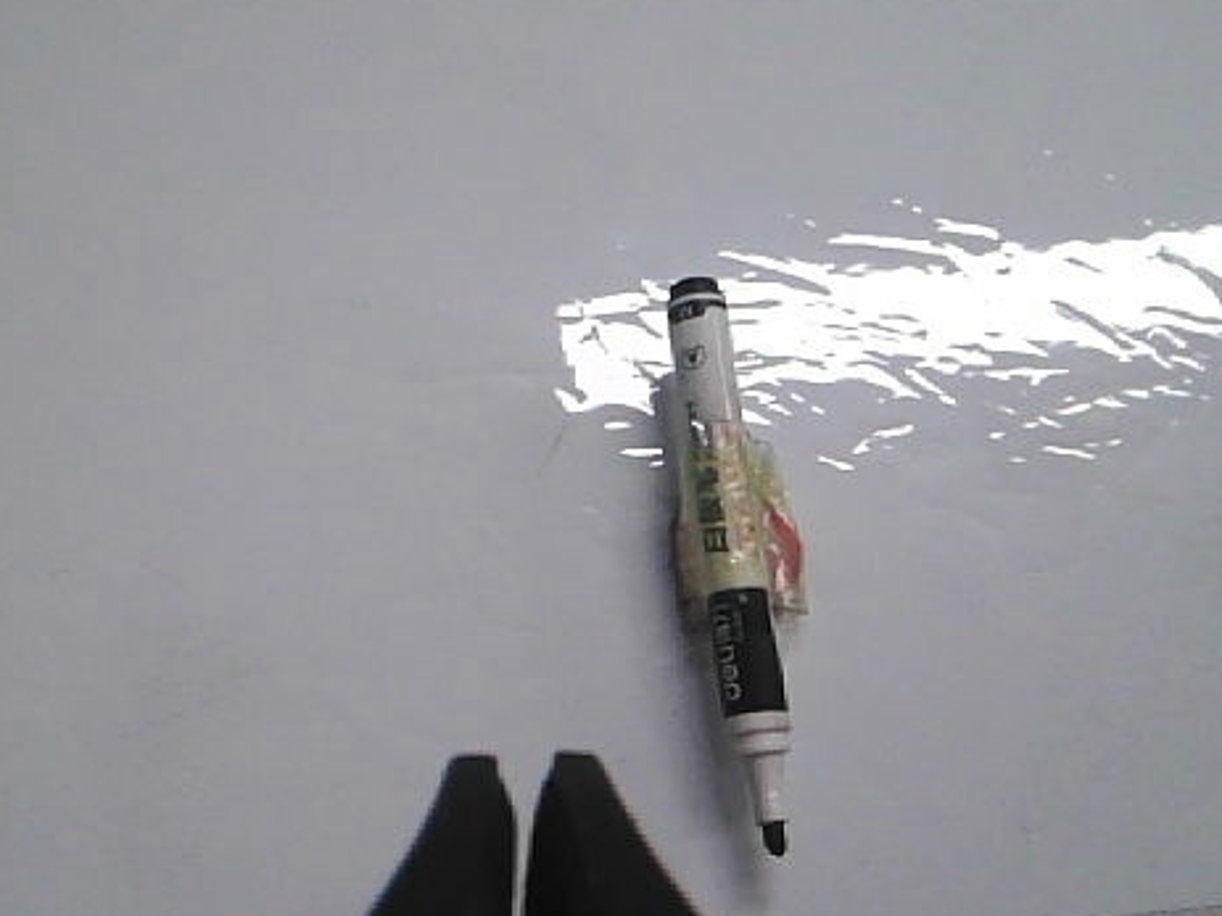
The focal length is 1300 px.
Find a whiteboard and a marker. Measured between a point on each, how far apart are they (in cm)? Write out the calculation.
Whiteboard: at (170, 273), depth ≈ 35.6 cm
Marker: at (716, 484), depth ≈ 30.7 cm
Difference across the image ≈ 15.3 cm
Depth difference = 35.6 - 30.7 = 4.9 cm
Distance = sqrt(difference across the image^2 + depth difference^2) = sqrt(15.3^2 + 4.9^2) = 16.1 cm
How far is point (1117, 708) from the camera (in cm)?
30.8
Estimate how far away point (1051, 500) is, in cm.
32.8
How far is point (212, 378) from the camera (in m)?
0.343
